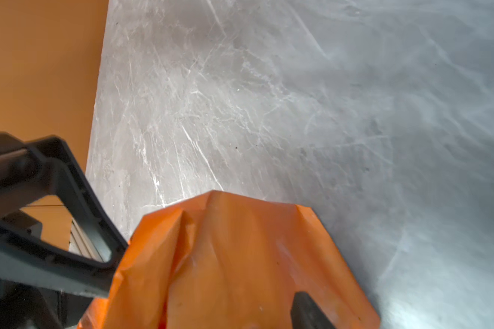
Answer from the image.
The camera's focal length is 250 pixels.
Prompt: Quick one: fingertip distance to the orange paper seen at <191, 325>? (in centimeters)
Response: Roughly 1.7 cm

